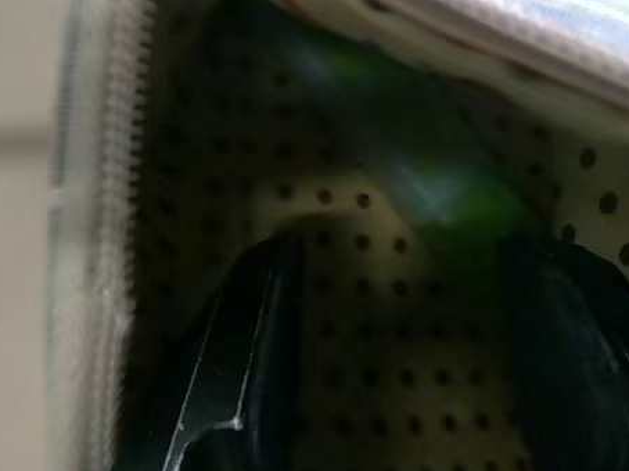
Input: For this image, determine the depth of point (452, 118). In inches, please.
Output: around 4 inches
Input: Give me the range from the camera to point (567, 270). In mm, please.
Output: around 77 millimetres
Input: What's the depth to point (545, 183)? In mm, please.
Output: around 106 millimetres
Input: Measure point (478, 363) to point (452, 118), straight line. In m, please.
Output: around 0.05 metres
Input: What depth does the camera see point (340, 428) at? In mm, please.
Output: around 104 millimetres
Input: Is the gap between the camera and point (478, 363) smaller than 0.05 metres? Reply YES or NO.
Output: NO
